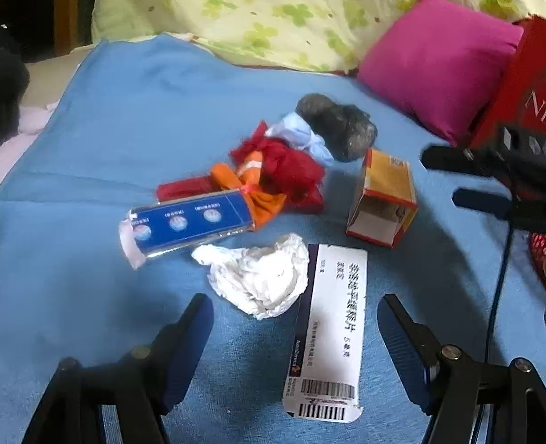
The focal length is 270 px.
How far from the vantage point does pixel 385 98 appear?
0.551 meters

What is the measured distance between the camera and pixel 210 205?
0.590 ft

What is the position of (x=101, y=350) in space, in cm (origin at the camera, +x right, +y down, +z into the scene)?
(-11.3, 8.1, 13.6)

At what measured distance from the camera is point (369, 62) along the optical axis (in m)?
0.561

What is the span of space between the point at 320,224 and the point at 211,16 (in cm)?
69.9

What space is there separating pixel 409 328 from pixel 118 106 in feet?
1.542

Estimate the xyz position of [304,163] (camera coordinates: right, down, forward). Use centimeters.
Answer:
(2.7, -5.0, 23.2)

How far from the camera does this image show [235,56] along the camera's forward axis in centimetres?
59.4

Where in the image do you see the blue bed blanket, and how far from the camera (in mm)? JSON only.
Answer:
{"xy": [72, 144], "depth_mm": 285}

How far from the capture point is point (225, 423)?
0.394 feet

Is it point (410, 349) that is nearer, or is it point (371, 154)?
point (410, 349)

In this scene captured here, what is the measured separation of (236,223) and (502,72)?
1.756 feet

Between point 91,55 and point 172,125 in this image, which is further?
point 91,55

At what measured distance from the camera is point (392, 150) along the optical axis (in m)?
0.348

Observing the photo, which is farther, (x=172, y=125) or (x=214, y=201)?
(x=172, y=125)

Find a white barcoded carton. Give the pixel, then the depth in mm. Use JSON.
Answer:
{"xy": [330, 331], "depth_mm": 144}

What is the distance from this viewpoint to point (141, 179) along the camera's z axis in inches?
9.82

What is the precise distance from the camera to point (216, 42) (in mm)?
607

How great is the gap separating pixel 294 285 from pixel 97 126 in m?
0.360
